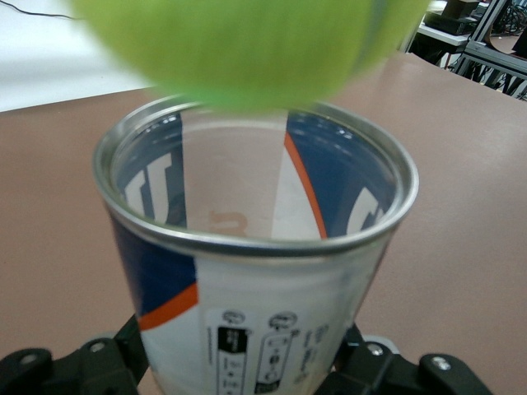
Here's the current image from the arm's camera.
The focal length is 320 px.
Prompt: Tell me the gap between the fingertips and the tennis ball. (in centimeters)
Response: 12.6

